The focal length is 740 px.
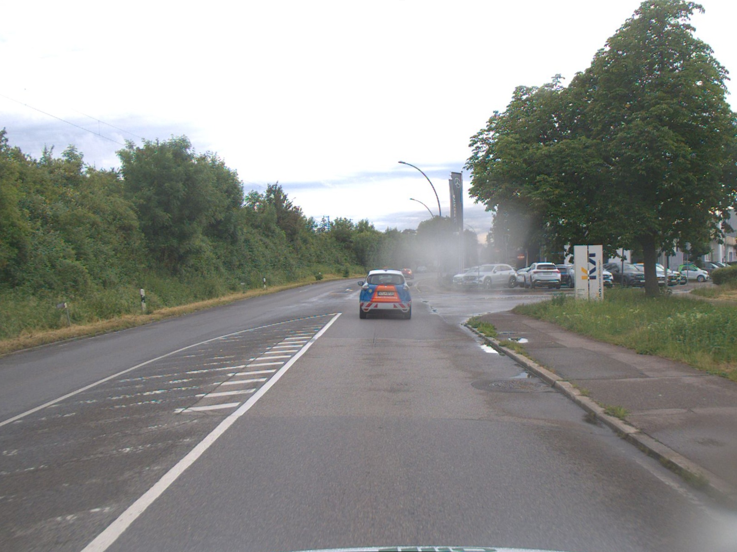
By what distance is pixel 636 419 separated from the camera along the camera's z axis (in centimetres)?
744

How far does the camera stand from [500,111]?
29292 mm

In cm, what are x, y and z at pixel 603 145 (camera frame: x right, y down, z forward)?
(805, -428, 2521)

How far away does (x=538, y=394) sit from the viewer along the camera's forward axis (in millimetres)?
9290

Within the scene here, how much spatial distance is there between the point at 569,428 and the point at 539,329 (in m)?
10.8

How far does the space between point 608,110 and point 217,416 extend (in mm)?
21249

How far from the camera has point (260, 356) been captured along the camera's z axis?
43.5 ft

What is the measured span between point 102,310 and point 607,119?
19147mm

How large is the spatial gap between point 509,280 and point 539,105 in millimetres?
23499

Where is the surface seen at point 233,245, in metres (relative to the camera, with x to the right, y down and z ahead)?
(-10.35, -2.23, 57.49)

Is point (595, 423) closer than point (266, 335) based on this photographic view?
Yes

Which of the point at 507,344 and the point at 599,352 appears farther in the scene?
the point at 507,344

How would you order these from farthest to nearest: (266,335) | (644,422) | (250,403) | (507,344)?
1. (266,335)
2. (507,344)
3. (250,403)
4. (644,422)

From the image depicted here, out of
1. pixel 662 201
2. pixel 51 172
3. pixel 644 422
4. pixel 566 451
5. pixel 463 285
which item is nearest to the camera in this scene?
pixel 566 451

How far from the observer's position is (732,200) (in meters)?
25.6

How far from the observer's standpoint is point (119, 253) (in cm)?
3515

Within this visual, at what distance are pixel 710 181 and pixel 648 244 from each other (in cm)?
336

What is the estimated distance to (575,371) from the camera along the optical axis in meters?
10.6

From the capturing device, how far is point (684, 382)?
9.26m

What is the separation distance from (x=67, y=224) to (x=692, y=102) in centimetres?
2494

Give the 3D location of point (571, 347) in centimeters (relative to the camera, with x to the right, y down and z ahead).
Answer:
(376, 128, 1367)

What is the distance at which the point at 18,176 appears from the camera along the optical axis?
28203mm

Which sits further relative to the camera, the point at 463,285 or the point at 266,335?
the point at 463,285
